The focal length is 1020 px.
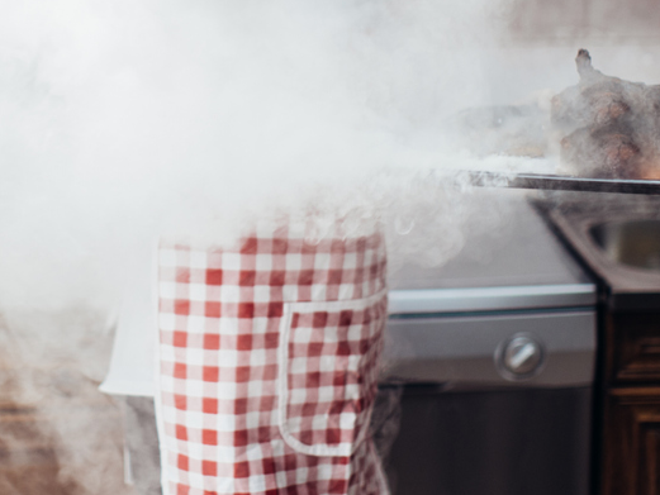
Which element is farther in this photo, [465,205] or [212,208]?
[465,205]

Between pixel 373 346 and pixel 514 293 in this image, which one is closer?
pixel 373 346

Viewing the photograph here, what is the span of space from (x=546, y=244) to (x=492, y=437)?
16.7 inches

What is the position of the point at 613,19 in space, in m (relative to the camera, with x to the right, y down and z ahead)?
(0.66, -0.54, 2.51)

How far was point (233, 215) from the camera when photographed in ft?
3.84

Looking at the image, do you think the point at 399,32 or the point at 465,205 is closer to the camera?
the point at 399,32

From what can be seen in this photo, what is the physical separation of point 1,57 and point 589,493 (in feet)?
4.21

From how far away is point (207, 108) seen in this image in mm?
1267

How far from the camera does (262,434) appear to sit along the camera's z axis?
1.22m

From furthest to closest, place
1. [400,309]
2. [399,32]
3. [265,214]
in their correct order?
[400,309], [399,32], [265,214]

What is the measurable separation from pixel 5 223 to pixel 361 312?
63 centimetres

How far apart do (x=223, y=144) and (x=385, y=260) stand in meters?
0.25

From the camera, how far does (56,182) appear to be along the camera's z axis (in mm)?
1436

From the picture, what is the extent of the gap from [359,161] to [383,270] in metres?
0.14

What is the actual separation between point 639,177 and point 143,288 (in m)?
0.62

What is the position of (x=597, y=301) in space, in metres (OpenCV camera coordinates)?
(0.45, 0.09, 1.88)

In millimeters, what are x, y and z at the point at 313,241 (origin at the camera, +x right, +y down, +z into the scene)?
(-21, -8, 1189)

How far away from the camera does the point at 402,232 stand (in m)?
1.66

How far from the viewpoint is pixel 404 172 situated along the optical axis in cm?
124

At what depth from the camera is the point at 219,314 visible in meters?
1.18

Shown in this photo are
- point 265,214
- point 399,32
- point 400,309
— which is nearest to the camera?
point 265,214

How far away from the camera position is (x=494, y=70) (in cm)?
245

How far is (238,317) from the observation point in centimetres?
118
